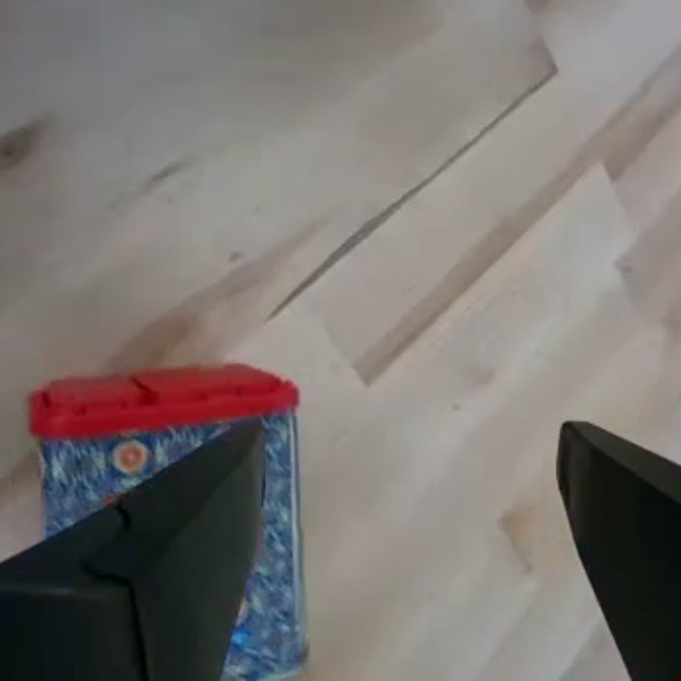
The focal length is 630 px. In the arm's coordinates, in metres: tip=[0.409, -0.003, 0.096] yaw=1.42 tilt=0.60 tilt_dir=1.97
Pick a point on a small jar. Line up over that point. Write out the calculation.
Small jar: at (118, 426)
Spot straight below the gripper: (274, 398)
Offset right in the picture ≈ -0.040 m
Offset up in the picture ≈ -0.003 m
Picture right, in the arm's axes = (cos(yaw), sin(yaw)) = (cos(1.42), sin(1.42)) = (0.150, 0.989)
Picture up, in the arm's axes = (-sin(yaw), cos(yaw)) = (-0.989, 0.150)
Move = offset right × picture right + offset up × picture up = -0.040 × (0.150, 0.989) + (-0.003) × (-0.989, 0.150) = (-0.003, -0.040) m
New position = tip + move = (0.409, -0.003) + (-0.003, -0.040) = (0.406, -0.043) m
Length of the move = √((-0.003)² + (-0.040)²) = 0.040 m
Lined up already (within 0.02 m)? 0.040 ≥ 0.02, so no
